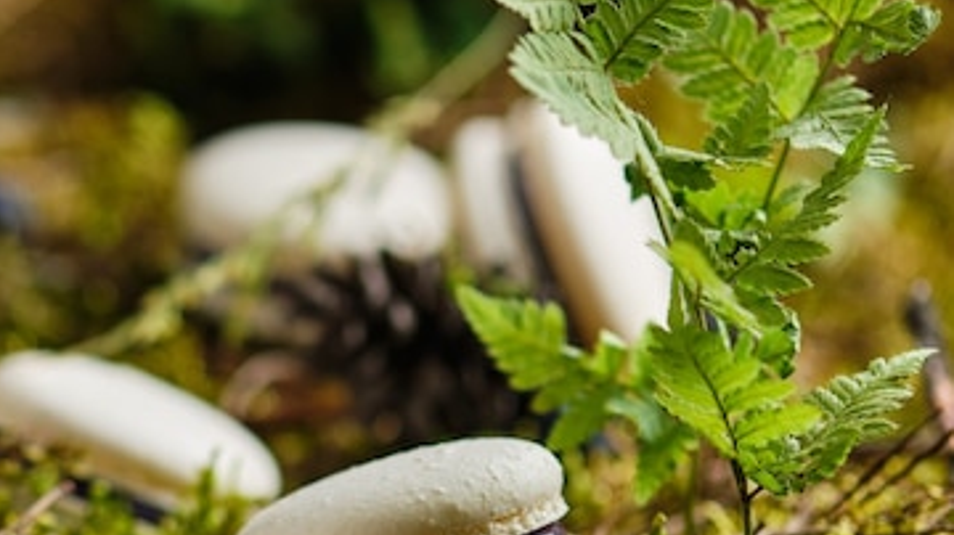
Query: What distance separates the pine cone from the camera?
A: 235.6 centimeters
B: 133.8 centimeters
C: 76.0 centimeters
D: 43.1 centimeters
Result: D
